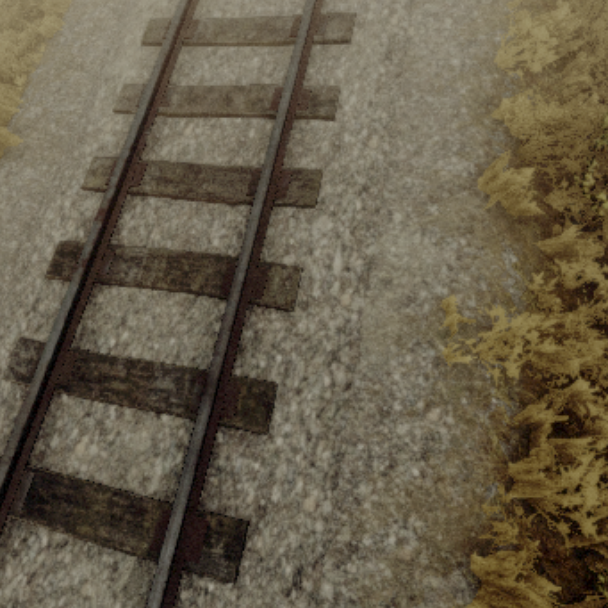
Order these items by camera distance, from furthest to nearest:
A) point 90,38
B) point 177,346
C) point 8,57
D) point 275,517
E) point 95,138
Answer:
point 8,57 → point 90,38 → point 95,138 → point 177,346 → point 275,517

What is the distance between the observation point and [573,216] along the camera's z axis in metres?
5.69

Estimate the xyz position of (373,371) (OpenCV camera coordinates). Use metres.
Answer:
(0.54, 0.53, 4.78)

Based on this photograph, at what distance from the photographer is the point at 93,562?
170 inches

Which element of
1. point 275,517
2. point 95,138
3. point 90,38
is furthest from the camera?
point 90,38

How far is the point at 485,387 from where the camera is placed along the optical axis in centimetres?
473

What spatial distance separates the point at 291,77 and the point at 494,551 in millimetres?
4481

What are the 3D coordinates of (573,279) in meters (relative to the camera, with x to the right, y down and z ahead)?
(2.34, -0.24, 5.31)

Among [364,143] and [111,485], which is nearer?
[111,485]

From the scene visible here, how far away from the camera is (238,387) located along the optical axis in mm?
4641

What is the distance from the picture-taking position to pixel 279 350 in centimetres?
479

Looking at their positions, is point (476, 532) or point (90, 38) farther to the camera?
point (90, 38)

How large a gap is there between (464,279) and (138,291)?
9.52 feet

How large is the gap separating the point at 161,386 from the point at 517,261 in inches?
130

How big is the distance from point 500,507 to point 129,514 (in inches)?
110

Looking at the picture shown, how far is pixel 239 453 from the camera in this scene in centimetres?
451

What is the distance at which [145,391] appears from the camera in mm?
4742

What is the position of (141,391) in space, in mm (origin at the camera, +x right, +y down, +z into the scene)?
(-1380, 725, 4742)

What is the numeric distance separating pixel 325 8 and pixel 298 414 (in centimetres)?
455

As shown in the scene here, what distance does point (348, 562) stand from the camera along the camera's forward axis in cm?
427

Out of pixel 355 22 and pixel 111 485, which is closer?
pixel 111 485

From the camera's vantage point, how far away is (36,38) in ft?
25.5

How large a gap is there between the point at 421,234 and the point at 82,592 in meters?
3.98
